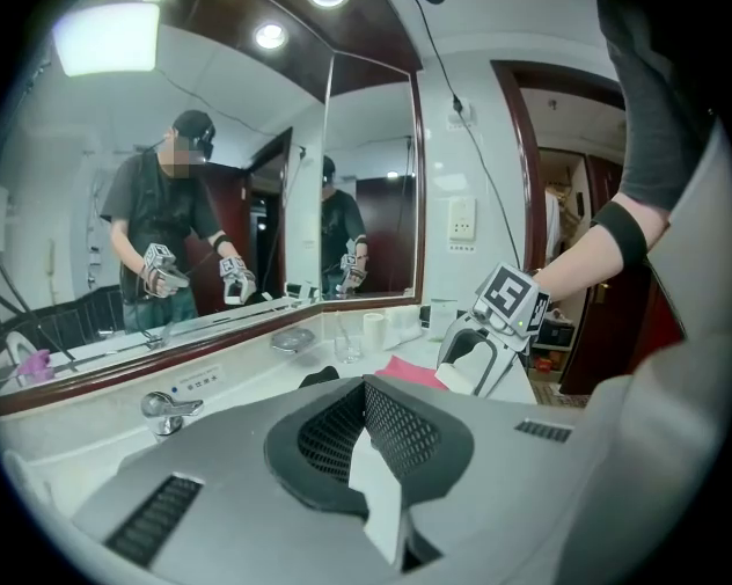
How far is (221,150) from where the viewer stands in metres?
0.931

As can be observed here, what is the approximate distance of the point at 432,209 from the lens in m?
0.584

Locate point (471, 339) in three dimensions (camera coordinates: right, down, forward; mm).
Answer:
(172, 78, 256)

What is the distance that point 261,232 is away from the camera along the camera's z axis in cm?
143.3

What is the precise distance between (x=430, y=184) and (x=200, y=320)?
1120 mm

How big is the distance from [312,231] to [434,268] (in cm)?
64.8

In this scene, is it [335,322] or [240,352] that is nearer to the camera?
[240,352]

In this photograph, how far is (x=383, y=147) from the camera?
0.698 metres

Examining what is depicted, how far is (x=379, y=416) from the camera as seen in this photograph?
85mm

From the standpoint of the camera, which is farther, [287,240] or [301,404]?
[287,240]

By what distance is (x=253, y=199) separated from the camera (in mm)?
1351

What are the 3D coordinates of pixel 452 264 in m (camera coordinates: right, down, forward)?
(0.311, -0.099, 0.590)

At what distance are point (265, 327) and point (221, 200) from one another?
1.499 metres

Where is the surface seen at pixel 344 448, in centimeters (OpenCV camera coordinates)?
(-1.1, 8.6, 7.7)

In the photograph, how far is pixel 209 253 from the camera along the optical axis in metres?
1.102

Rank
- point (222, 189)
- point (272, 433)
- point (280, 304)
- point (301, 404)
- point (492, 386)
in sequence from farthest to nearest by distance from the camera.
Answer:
point (222, 189) > point (280, 304) > point (492, 386) > point (301, 404) > point (272, 433)

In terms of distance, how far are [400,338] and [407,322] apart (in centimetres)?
6.8

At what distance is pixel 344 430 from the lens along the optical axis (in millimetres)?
79

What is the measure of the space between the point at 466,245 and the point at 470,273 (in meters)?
0.103

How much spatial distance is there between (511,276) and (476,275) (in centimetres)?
41.8

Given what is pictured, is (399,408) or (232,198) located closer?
(399,408)

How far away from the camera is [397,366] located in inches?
16.41

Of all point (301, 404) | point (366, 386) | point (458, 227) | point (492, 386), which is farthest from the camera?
point (458, 227)
